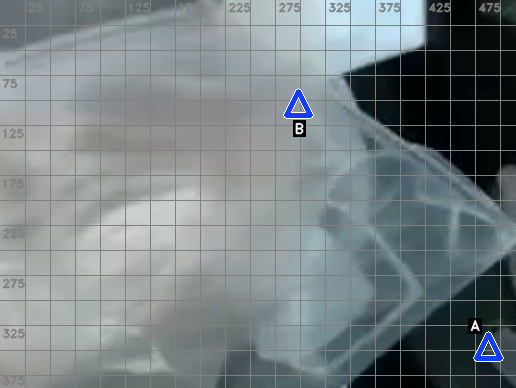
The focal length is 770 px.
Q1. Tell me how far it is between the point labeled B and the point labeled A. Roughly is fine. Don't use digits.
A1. three centimetres

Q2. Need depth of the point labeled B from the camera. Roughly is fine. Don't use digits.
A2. nine centimetres

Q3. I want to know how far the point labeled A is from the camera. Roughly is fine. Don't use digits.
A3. seven centimetres

